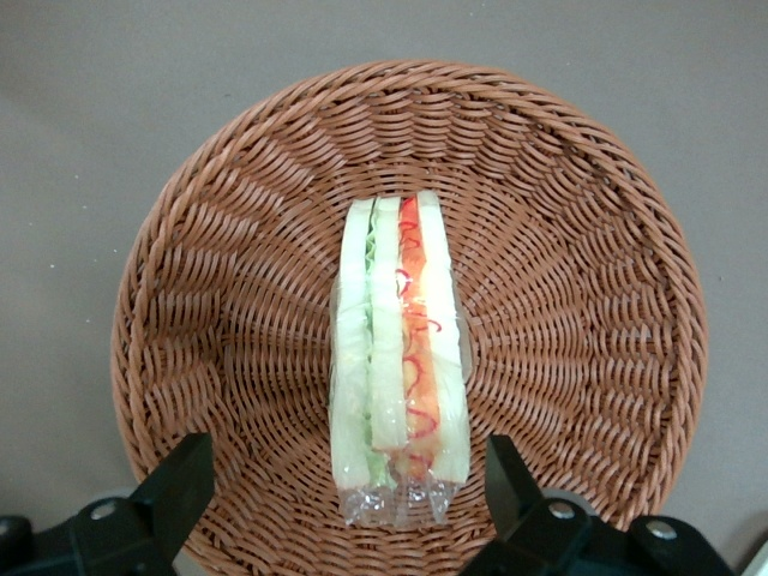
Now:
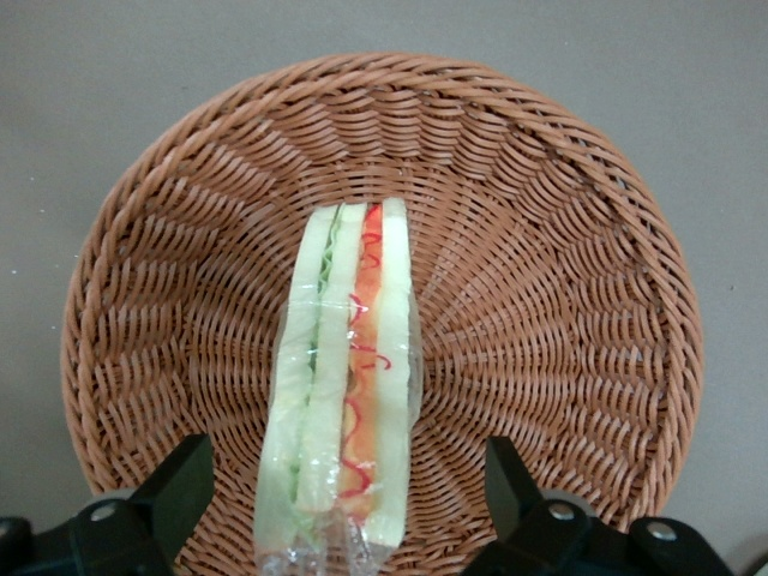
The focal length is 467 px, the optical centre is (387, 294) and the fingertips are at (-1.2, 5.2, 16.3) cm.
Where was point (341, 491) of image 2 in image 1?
[412, 432]
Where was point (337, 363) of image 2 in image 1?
[393, 326]
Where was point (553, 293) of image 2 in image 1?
[567, 281]
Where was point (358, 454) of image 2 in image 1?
[422, 401]
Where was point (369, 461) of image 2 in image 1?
[433, 406]
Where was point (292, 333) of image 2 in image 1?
[347, 302]
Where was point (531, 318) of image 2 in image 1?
[548, 304]
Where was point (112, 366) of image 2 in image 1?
[158, 349]
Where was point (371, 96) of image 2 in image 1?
[409, 98]
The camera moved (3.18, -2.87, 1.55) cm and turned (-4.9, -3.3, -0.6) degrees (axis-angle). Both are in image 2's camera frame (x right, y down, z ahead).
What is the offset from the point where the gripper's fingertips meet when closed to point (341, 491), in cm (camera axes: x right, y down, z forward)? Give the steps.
Match in image 1: (412, 432)
Lens distortion: small
Corrected for the turn = (412, 432) rotated by (4.9, 3.3, 0.6) degrees = (437, 390)
Parallax in y = 390 - 491 = -101 px
Pixels from centre = 390 - 294 = 96 px
Depth = (focal length * move down - pixels from centre * move ahead) / parallax = (467 * (-2.87) - 96 * 1.55) / (-101) = (-1340.29 - 148.8) / (-101) = -1489.09 / (-101) = 14.7 cm
Right of the camera = (x - centre x) * depth / focal length = (341 - 387) * 14.7 / 467 = -1.4 cm
Down from the camera = (y - centre y) * depth / focal length = (491 - 294) * 14.7 / 467 = 6.2 cm
From the fingertips = (right, down, depth) - fingertips = (-1.4, 6.2, 14.7) - (-1.2, 5.2, 16.3) = (-0.2, 1.0, -1.6) cm
Between the fingers? yes
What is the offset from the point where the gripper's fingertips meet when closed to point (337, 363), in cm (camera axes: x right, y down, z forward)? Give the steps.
Match in image 1: (393, 326)
Lens distortion: small
Corrected for the turn = (393, 326) rotated by (4.9, 3.3, 0.6) degrees = (420, 286)
Parallax in x = 420 - 337 = 83 px
Pixels from centre = 420 - 387 = 33 px
Depth = (focal length * move right - pixels from centre * move ahead) / parallax = (467 * 3.18 - 33 * 1.55) / 83 = (1485.06 - 51.15) / 83 = 1433.91 / 83 = 17.3 cm
Right of the camera = (x - centre x) * depth / focal length = (337 - 387) * 17.3 / 467 = -1.9 cm
Down from the camera = (y - centre y) * depth / focal length = (363 - 294) * 17.3 / 467 = 2.6 cm
From the fingertips = (right, down, depth) - fingertips = (-1.9, 2.6, 17.3) - (-1.2, 5.2, 16.3) = (-0.7, -2.6, 1.0) cm
Between the fingers? no
